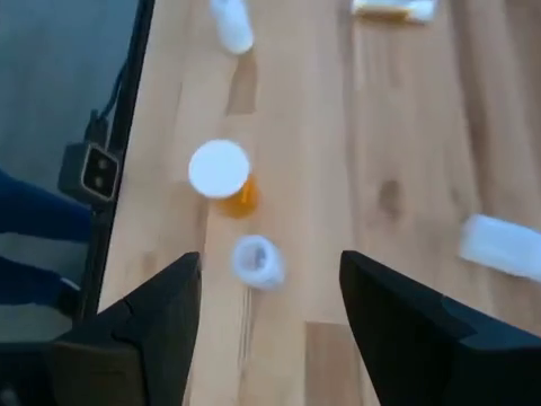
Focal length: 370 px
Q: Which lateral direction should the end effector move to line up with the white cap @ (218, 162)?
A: Left
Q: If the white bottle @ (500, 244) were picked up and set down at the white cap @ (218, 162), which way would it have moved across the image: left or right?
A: Left
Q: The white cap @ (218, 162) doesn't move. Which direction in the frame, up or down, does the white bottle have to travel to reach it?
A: Up
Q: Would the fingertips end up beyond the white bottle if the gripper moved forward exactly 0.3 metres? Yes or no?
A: Yes
